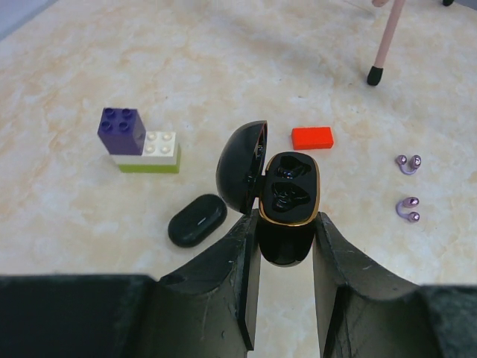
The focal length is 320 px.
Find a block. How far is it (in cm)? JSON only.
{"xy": [121, 128], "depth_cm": 30.3}
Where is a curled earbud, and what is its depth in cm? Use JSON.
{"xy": [411, 201], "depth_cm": 38.8}
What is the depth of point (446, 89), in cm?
49.8
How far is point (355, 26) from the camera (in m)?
0.543
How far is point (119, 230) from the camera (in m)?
0.338
